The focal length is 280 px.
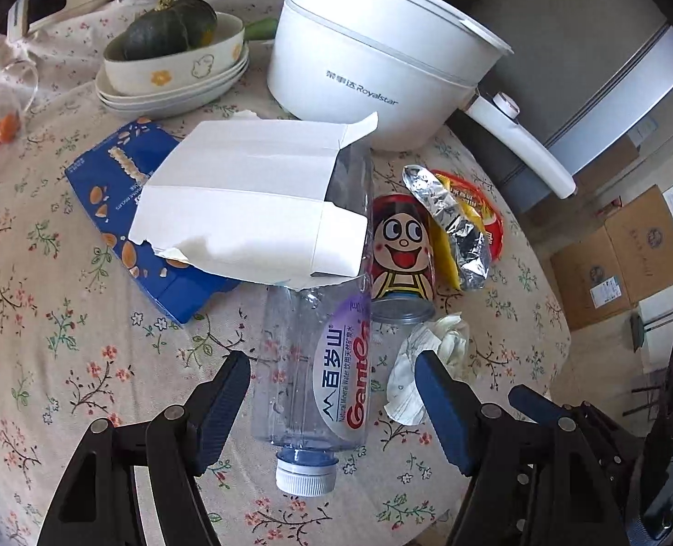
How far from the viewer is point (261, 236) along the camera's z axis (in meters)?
0.133

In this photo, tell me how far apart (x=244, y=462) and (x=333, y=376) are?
8.9 centimetres

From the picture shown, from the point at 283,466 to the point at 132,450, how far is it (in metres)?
0.081

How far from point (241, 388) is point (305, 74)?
24.5 centimetres

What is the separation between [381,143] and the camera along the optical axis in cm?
26.0

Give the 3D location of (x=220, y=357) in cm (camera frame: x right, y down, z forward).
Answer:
(-7.1, 5.2, 15.8)

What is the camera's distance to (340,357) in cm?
12.2

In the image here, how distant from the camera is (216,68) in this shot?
0.190 m

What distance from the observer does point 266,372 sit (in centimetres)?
16.4

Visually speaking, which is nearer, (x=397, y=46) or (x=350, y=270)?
(x=350, y=270)

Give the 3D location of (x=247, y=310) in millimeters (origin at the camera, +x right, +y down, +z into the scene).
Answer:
(-58, 24, 175)

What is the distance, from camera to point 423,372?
101 mm

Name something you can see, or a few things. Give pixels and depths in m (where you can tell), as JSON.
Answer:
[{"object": "torn white carton", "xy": [251, 211], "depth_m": 0.137}, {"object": "clear plastic bottle", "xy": [324, 367]}, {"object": "red cartoon can", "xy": [403, 257], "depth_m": 0.174}, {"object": "flowered tablecloth", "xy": [67, 339]}, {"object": "white pot", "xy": [371, 59], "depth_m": 0.173}, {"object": "blue box", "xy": [127, 211], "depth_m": 0.146}]

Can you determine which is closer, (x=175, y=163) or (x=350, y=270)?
(x=350, y=270)

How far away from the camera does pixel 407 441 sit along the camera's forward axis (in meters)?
0.173

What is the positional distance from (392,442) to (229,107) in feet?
1.085

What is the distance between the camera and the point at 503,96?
0.235 metres

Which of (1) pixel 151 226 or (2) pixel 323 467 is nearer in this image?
(2) pixel 323 467
